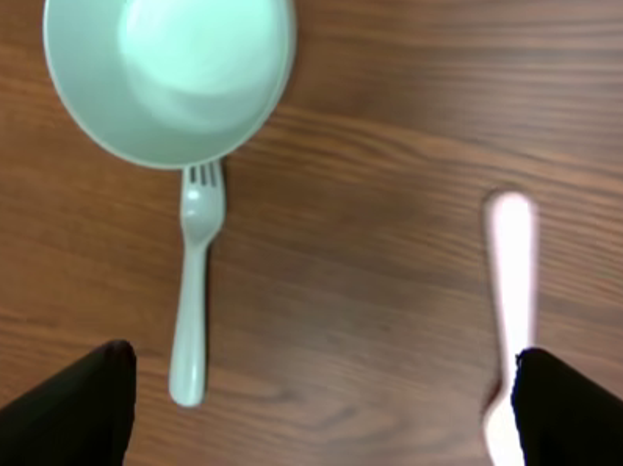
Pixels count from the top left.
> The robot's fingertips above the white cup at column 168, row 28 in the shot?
No.
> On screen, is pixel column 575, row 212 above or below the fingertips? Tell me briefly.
In the 2D image, pixel column 575, row 212 is above the fingertips.
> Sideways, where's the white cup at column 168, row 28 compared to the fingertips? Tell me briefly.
8.5 centimetres to the left, more or less.
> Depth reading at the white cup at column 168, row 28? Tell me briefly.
Roughly 26.9 centimetres.
